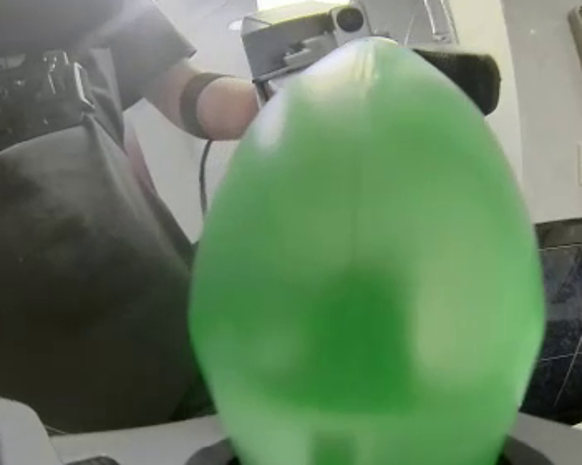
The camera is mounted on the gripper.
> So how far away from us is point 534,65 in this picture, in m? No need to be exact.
0.27
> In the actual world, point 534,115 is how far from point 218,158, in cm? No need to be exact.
147
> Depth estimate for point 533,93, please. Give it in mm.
293
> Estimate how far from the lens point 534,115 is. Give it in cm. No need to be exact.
30
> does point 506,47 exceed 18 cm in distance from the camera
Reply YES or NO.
YES
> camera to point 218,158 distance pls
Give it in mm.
1484
